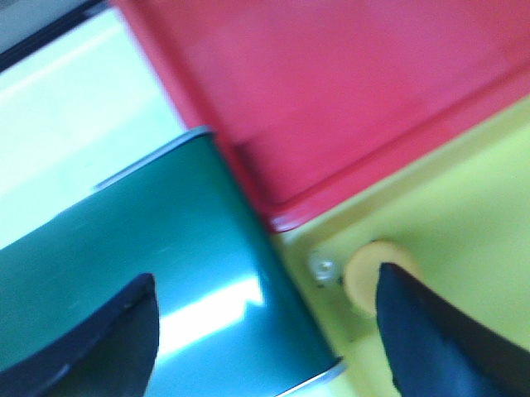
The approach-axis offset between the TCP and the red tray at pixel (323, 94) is 8.5 inches.
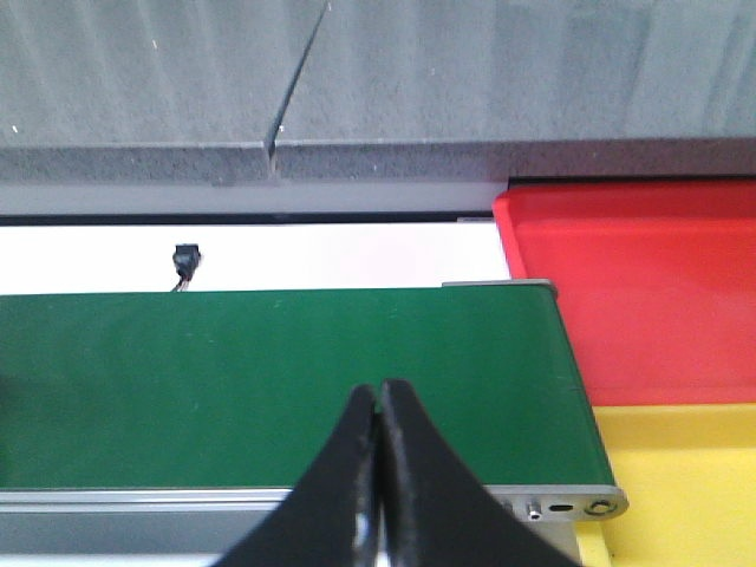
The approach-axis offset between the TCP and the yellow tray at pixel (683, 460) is 8.3 inches.
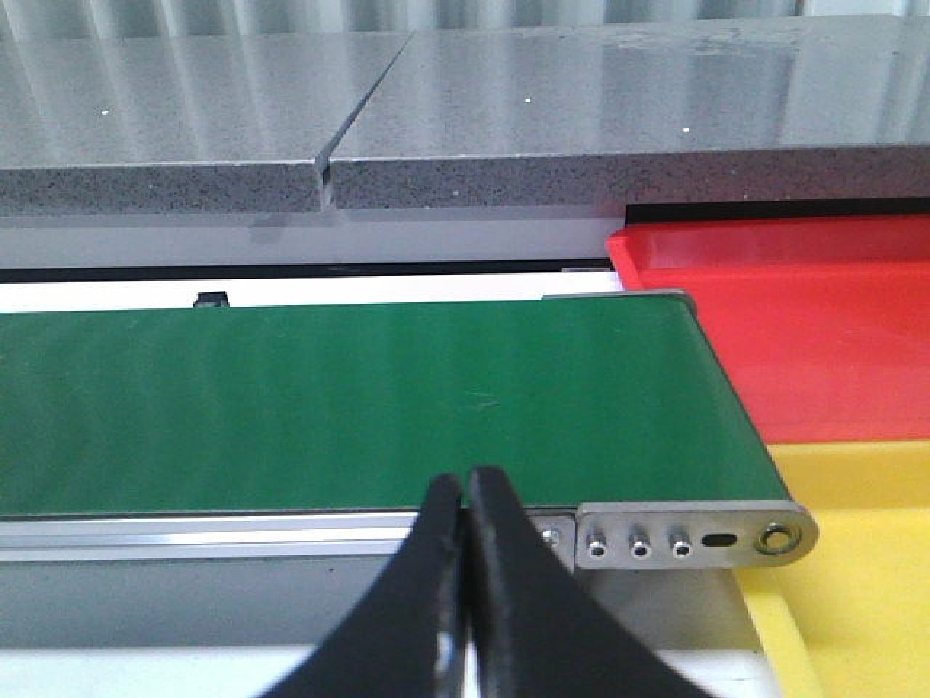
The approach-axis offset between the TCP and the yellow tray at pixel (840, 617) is 5.2 inches.
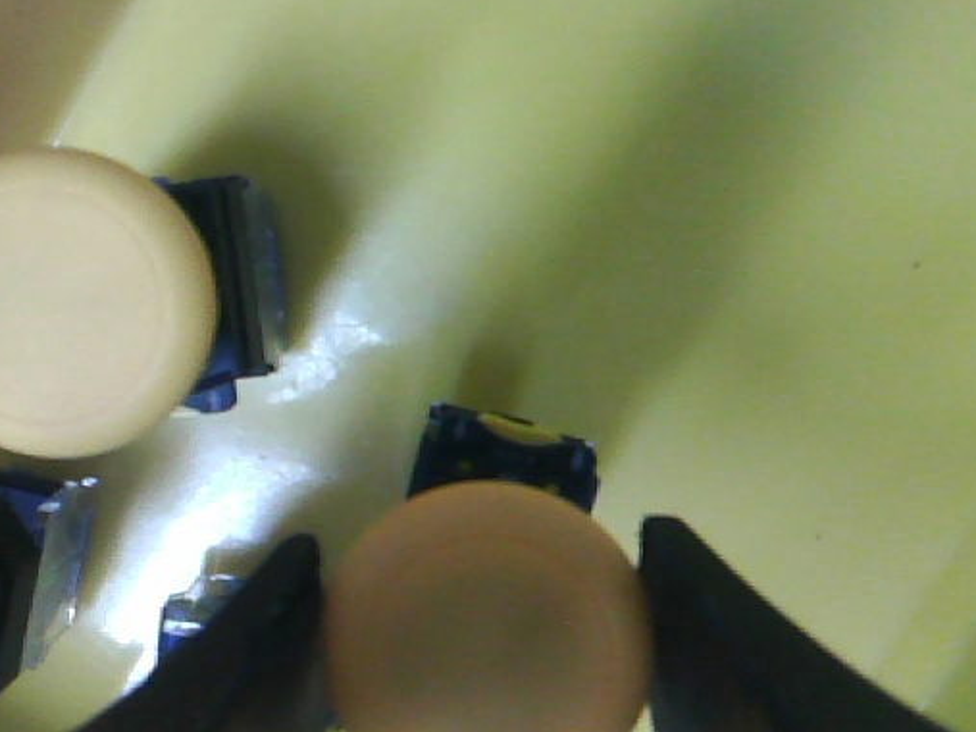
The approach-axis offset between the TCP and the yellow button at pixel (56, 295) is 0.5 inches.
